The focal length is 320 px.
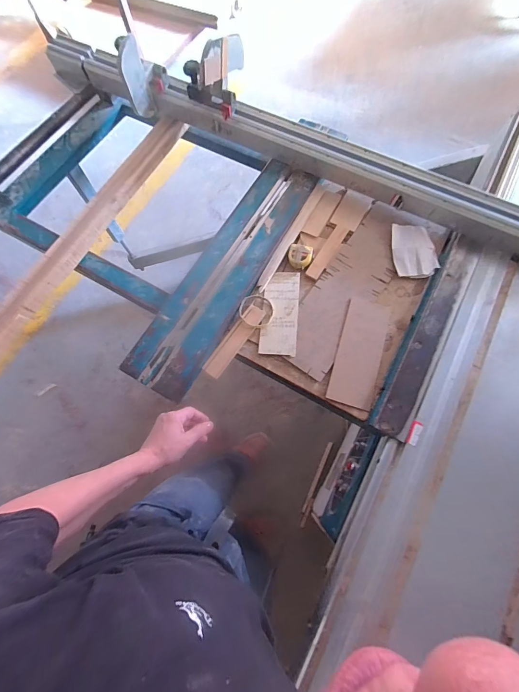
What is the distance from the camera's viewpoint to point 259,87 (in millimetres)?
1934

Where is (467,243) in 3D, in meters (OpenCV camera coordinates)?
(0.487, -0.240, 0.735)

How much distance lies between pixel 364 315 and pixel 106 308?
117.6 cm

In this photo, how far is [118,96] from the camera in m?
0.968

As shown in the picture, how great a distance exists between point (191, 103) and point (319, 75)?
1.680 m

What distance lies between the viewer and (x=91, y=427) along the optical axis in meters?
1.411

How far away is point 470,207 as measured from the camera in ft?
2.326

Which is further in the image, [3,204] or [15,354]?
[15,354]

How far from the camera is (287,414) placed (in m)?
1.387

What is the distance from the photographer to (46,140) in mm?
915

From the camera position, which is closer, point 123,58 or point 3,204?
point 123,58

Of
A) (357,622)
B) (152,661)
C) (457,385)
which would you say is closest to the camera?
(152,661)

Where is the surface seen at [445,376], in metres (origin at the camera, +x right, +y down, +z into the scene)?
(0.378, 0.062, 0.644)

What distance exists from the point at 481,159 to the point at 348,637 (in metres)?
1.726

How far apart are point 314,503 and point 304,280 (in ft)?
3.071

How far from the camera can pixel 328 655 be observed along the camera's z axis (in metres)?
0.513

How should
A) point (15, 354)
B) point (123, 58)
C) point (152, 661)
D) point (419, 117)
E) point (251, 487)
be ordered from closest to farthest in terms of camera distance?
1. point (152, 661)
2. point (123, 58)
3. point (251, 487)
4. point (15, 354)
5. point (419, 117)

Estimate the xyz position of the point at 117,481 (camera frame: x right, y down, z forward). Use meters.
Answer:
(-0.204, 0.194, 0.463)

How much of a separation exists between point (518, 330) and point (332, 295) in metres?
0.384

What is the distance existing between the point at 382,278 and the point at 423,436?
14.15 inches

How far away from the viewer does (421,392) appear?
25.14 inches

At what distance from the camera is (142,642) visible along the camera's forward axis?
7.17 inches

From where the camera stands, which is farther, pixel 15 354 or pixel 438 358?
pixel 15 354
